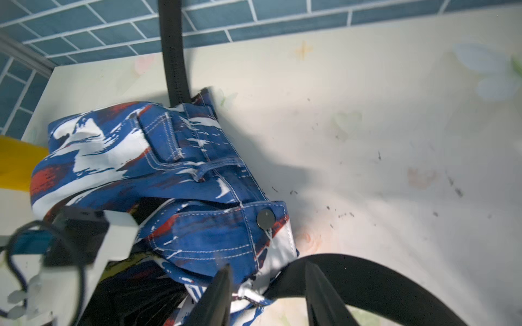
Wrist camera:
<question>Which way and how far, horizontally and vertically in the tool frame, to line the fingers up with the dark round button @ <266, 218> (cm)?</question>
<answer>Move 0.3 cm to the right and 2.0 cm down.</answer>
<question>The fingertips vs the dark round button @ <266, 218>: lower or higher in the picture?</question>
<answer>The fingertips are lower in the picture.</answer>
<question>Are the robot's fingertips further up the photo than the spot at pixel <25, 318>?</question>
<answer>Yes.</answer>
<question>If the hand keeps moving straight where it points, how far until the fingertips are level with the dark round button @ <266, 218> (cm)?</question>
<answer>Roughly 6.2 cm ahead of the tips.</answer>
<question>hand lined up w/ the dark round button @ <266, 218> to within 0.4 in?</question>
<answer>no</answer>
